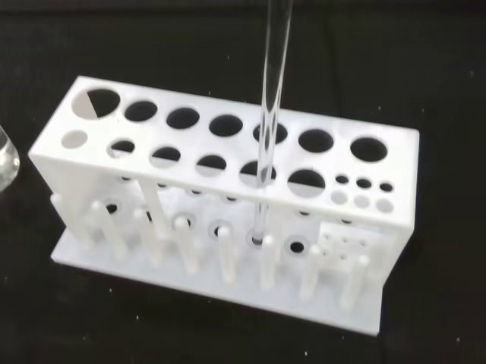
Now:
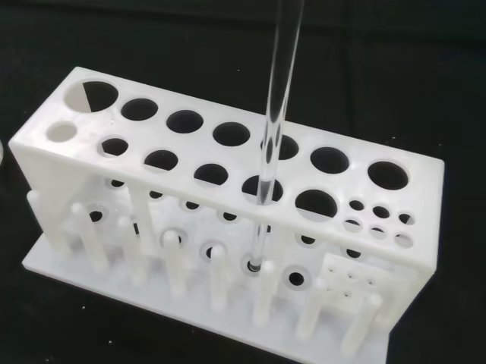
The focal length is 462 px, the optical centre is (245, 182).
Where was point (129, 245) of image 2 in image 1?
[145, 232]
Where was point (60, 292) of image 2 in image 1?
[88, 279]
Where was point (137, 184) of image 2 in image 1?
[146, 180]
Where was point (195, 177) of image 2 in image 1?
[197, 168]
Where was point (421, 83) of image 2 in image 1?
[399, 52]
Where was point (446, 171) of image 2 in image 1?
[427, 135]
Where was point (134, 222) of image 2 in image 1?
[147, 211]
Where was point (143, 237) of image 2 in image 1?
[156, 223]
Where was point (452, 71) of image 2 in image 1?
[429, 37]
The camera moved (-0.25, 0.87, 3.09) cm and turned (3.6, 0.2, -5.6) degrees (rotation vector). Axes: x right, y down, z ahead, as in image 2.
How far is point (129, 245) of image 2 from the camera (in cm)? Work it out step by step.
Match in image 1: (145, 232)
Lens distortion: small
With the camera's turn undone = (145, 232) rotated by (-3.6, -0.2, 5.6) degrees = (137, 251)
Shift in x = 137 - 129 = 8 px, too small to triangulate
Depth ≈ 25.8 cm
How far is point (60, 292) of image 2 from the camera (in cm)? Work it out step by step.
Match in image 1: (88, 279)
Lens distortion: small
With the camera's turn undone = (88, 279) rotated by (-3.6, -0.2, 5.6) degrees = (74, 294)
Shift in x = 74 - 60 = 14 px
Pixels from centre = 74 - 245 = -171 px
Depth = (focal length × move right - pixels from centre × move ahead) / shift = (462 × (-0.25) - (-171) × 3.09) / 14 = (-115.5 - (-528.39)) / 14 = 412.89 / 14 = 29.5 cm
